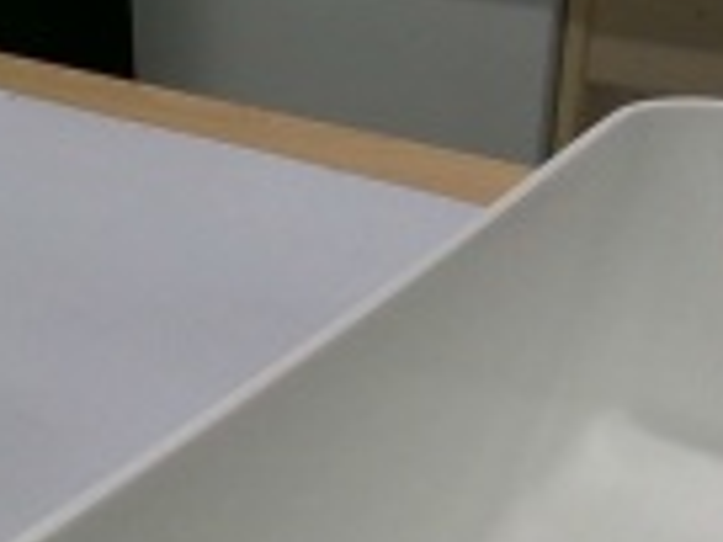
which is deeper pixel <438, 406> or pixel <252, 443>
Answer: Pixel <438, 406>
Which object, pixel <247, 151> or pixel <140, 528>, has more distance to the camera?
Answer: Pixel <247, 151>
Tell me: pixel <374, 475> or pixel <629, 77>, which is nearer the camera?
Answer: Pixel <374, 475>
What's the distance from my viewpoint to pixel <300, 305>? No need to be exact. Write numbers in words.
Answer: Forty-one centimetres
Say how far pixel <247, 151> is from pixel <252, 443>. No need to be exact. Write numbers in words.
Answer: Thirty-seven centimetres
